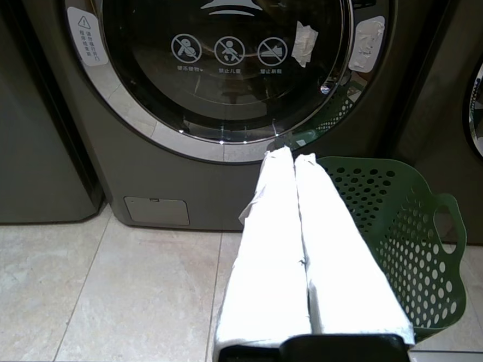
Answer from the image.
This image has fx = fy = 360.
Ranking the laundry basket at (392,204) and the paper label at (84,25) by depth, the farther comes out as the laundry basket.
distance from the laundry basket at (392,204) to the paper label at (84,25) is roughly 72.9 cm
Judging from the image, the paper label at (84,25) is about 9.0 cm long.
